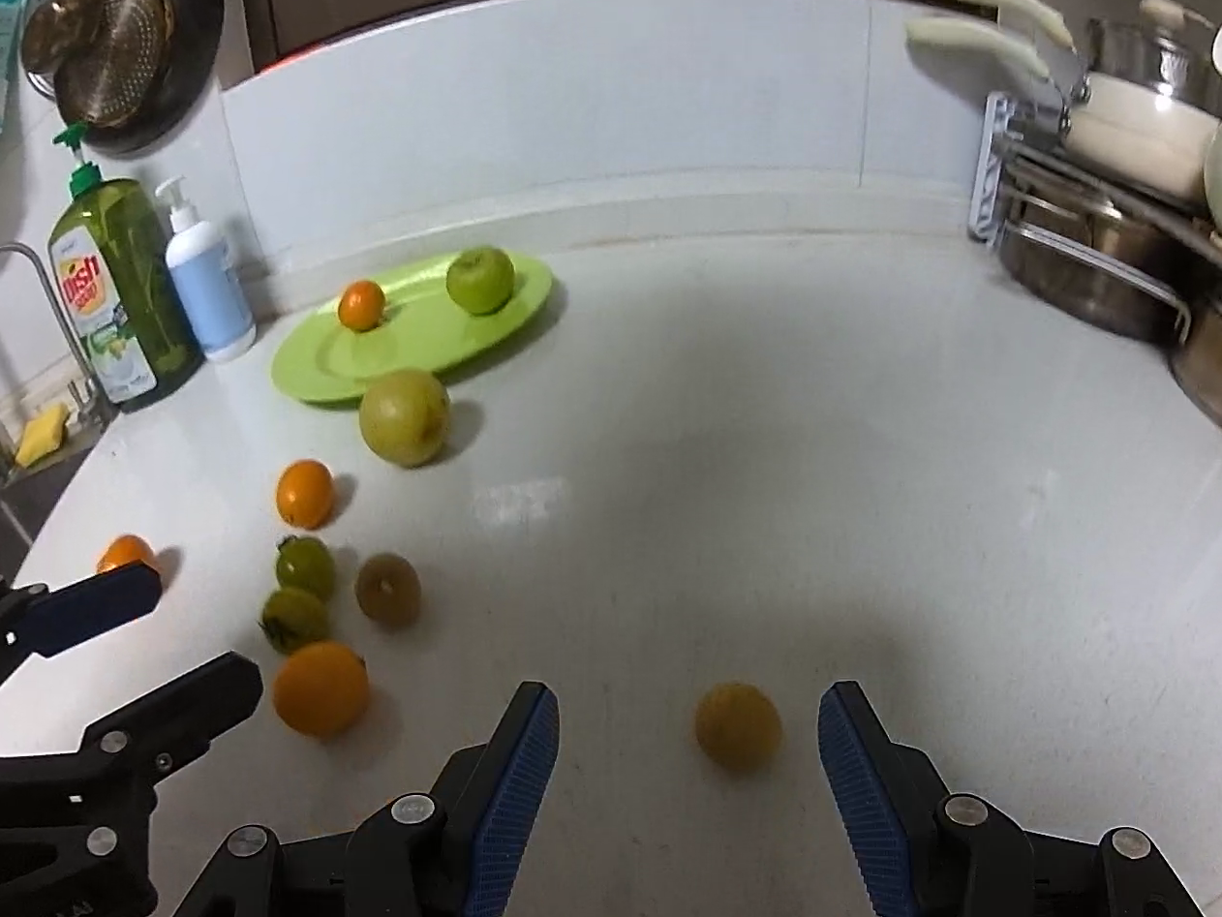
Judged by actual dimensions rather than image size, the smaller of the large pale fruit at (405, 417) and the small yellowish-brown fruit at (739, 725) is the small yellowish-brown fruit.
The side of the image the large pale fruit at (405, 417) must move toward to reach the small yellowish-brown fruit at (739, 725) is the right.
The displacement taking the large pale fruit at (405, 417) to the green plate at (332, 366), expressed in the camera's left/right, up/down and forward/back, is 12.0 cm to the left, 6.5 cm up and 10.3 cm forward.
Measured along the camera's axes, the move that sends the green plate at (332, 366) to where the green apple at (479, 279) is comes to 11.3 cm to the right, 5.4 cm up and 0.3 cm forward.
The depth of the small yellowish-brown fruit at (739, 725) relative to the large pale fruit at (405, 417), from the camera's perspective: closer.
Considering only the image's vertical axis, the way the large pale fruit at (405, 417) lies from the small yellowish-brown fruit at (739, 725) is up.
